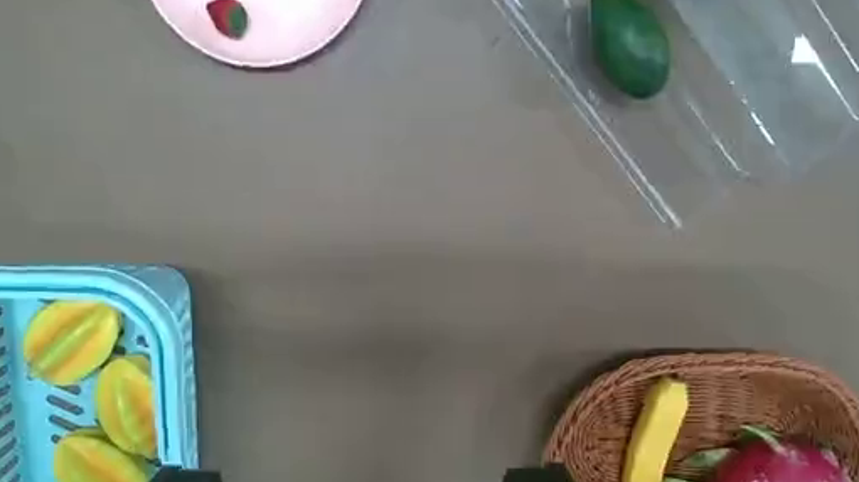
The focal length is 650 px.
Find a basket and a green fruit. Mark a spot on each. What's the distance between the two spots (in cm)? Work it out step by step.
Basket: at (780, 393), depth ~ 68.7 cm
Green fruit: at (630, 46), depth ~ 52.8 cm
Offset in the image plane ~ 37.9 cm
Depth offset = 68.7 - 52.8 = 15.9 cm
Distance = sqrt(offset in the image plane**2 + depth offset**2) = sqrt(37.9**2 + 15.9**2) = 41.1 cm
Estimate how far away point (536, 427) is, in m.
0.700
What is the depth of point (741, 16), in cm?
61.0
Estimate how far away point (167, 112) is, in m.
0.595
